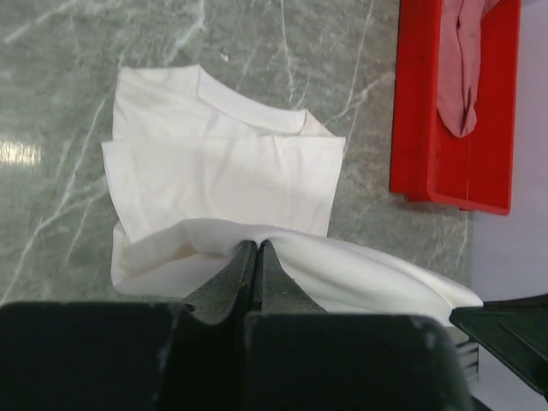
Is it the point at 289,85 or the point at 150,61 that's closer to the camera? -> The point at 150,61
How far does the point at 336,268 lie from the point of view of this shot? -> 172 mm
I'd like the distance from the camera to the point at 142,362. -> 31 mm
Compute the depth of the point at 226,269 in camera coordinates. -> 106 mm
Checking: how far is the point at 112,41 from my camera right now? -> 306 mm
For this image, determine the depth of the point at 515,56. -> 639 mm
Give the 3D distance separating the point at 336,268 and the point at 515,56. -> 716 mm
